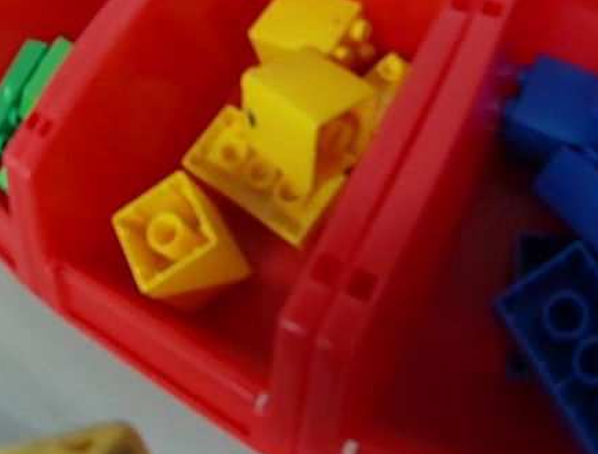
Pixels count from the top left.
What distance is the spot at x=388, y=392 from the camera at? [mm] 197
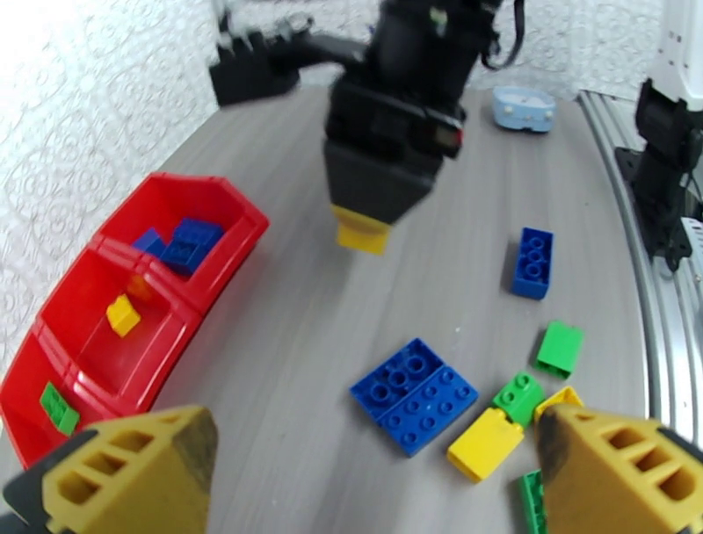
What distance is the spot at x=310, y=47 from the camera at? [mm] 163
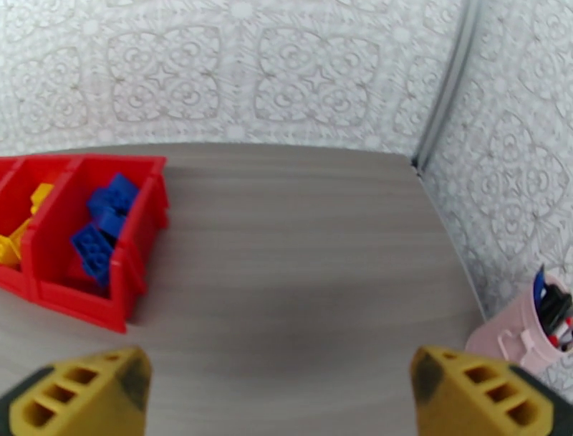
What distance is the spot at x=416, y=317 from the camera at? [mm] 289
